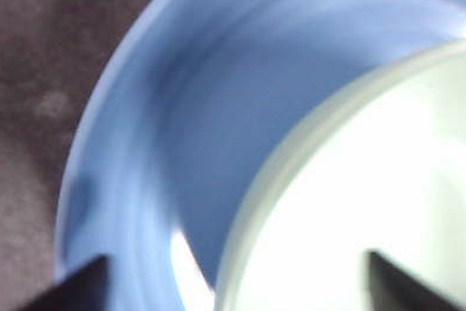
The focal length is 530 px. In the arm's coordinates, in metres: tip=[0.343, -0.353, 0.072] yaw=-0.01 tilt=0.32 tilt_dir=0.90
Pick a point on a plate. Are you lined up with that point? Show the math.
Plate: pixel (209, 115)
Spot straight below the gripper: (218, 223)
Error right in the image ~ -0.002 m
Error up in the image ~ 0.033 m
Image right, in the arm's axes = (cos(yaw), sin(yaw)) = (cos(-0.01), sin(-0.01)) = (1.000, -0.010)
Image up, in the arm's axes = (-sin(yaw), cos(yaw)) = (0.010, 1.000)
Move = error right * image right + error up * image up = -0.002 * (1.000, -0.010) + 0.033 * (0.010, 1.000) = (-0.002, 0.033) m
Goal = tip + move = (0.343, -0.353) + (-0.002, 0.033) = (0.341, -0.320) m
Length of the move = sqrt((-0.002)**2 + 0.033**2) = 0.033 m
Lined up (within 0.02 m)? 0.033 >= 0.02, so no
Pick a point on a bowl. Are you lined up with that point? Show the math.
Bowl: pixel (444, 245)
Spot straight below the gripper: (218, 223)
Error right in the image ~ 0.074 m
Error up in the image ~ -0.012 m
Image right, in the arm's axes = (cos(yaw), sin(yaw)) = (cos(-0.01), sin(-0.01)) = (1.000, -0.010)
Image up, in the arm's axes = (-sin(yaw), cos(yaw)) = (0.010, 1.000)
Move = error right * image right + error up * image up = 0.074 * (1.000, -0.010) + (-0.012) * (0.010, 1.000) = (0.074, -0.013) m
Goal = tip + move = (0.343, -0.353) + (0.074, -0.013) = (0.417, -0.366) m
Length of the move = sqrt(0.074**2 + (-0.013)**2) = 0.075 m
Lined up (within 0.02 m)? 0.075 >= 0.02, so no
